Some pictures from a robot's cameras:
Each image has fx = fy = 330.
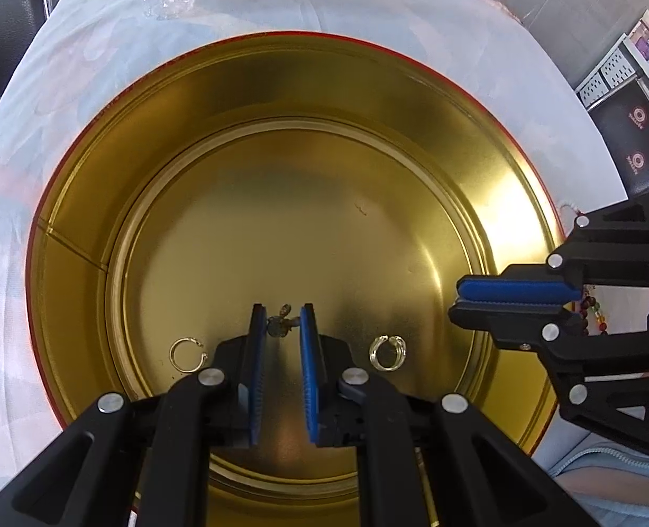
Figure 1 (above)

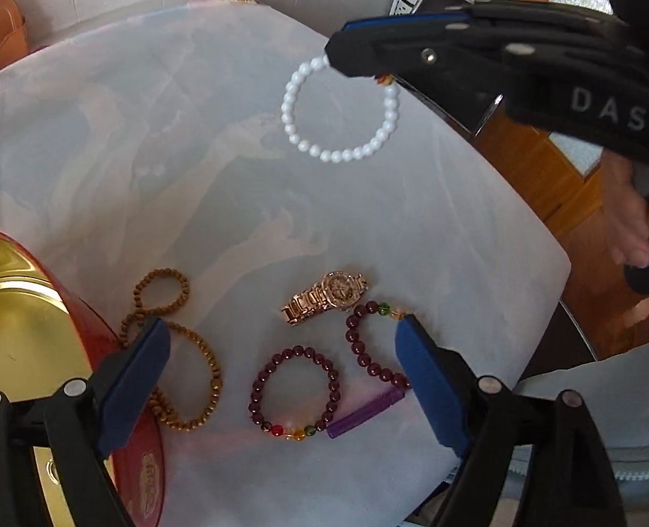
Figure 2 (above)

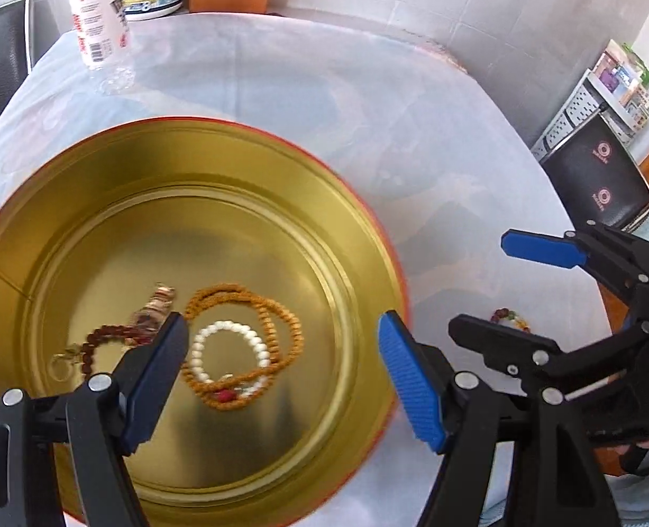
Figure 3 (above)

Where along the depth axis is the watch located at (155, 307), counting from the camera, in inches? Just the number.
8.2
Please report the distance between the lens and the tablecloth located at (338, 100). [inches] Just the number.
15.5
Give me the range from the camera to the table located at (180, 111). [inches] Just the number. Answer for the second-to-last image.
11.7
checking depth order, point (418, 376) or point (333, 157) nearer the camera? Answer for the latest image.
point (418, 376)
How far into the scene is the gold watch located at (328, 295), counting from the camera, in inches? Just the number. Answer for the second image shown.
9.1
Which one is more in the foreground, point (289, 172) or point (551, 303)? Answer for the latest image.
point (289, 172)
